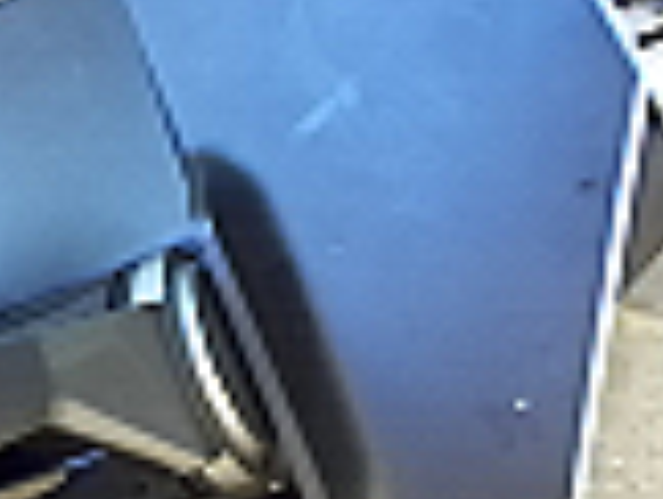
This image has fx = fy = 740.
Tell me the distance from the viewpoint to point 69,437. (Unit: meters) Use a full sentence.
Seen from the camera, point 69,437 lies at a depth of 0.262 m.
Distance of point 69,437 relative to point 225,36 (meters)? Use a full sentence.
A straight line from point 225,36 to point 69,437 would be 0.267 m long.
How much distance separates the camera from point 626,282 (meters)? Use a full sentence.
The estimated depth of point 626,282 from the camera is 0.434 m.
